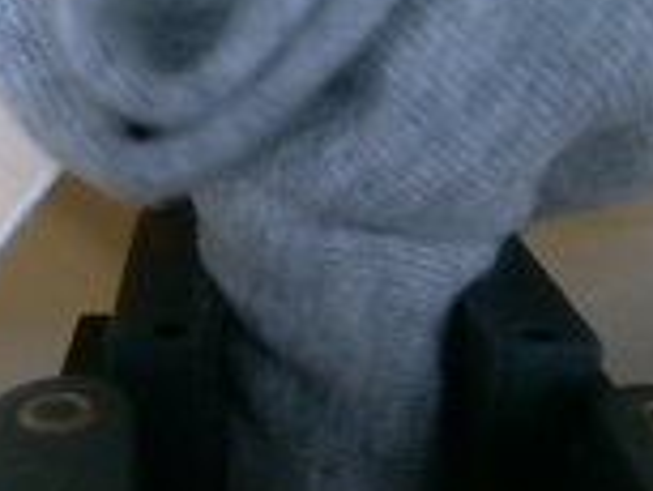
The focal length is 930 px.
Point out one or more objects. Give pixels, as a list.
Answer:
- bunched grey sock [360, 2]

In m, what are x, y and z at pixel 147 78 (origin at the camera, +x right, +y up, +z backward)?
(-0.015, 0.013, -0.074)

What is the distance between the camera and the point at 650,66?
0.071 metres

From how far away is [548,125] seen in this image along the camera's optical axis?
0.074 metres

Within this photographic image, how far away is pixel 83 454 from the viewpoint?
0.066 meters

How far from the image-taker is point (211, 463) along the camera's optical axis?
0.261ft

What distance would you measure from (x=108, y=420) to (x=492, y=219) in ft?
0.119

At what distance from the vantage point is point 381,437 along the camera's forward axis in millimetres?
86

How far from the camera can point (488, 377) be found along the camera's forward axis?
7.8 cm

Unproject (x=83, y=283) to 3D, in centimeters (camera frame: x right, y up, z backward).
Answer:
(-3.5, -0.6, -13.1)

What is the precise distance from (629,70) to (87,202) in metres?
0.080

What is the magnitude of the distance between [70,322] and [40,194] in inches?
0.82

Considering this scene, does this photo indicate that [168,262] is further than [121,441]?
Yes

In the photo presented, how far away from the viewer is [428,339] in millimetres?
85

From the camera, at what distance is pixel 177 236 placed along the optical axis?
0.305ft
